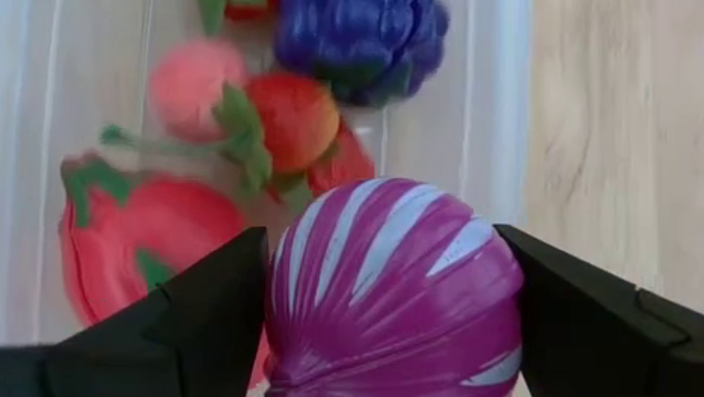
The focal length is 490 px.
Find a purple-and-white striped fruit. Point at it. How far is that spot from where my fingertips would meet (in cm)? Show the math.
Where the fingertips would meet: pixel (378, 247), depth ≈ 10.9 cm
Purple-and-white striped fruit: pixel (397, 278), depth ≈ 8.0 cm
Ahead = object depth - fingertip depth = 8.0 - 10.9 = -2.9 cm
Right of the fingertips ≈ 0.0 cm
Down from the fingertips ≈ 0.0 cm
Distance = √(ahead² + right² + down²) = √((-2.9)² + 0.0² + 0.0²) = 2.9 cm
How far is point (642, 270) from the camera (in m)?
0.186
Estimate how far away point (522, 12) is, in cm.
18.1
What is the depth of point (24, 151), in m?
0.150
